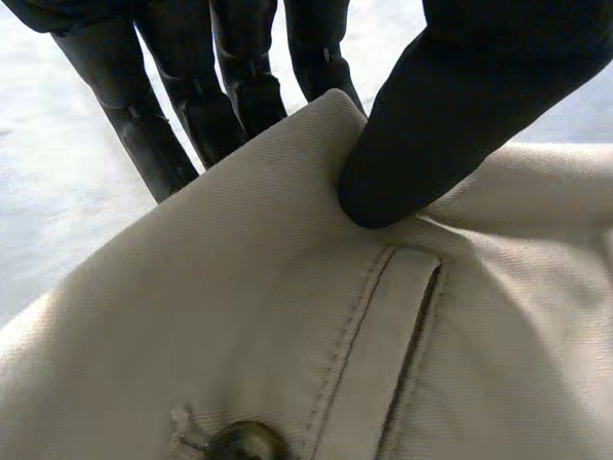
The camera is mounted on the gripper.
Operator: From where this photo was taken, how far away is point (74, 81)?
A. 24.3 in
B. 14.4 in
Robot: A
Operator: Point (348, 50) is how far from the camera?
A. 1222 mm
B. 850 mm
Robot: B
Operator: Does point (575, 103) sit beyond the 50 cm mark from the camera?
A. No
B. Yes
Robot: B
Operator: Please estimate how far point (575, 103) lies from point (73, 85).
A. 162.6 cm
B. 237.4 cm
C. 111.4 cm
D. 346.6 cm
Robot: C
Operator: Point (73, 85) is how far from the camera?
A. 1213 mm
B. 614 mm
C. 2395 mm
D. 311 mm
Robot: B
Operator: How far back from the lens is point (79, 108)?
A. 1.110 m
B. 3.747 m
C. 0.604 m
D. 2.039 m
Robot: C
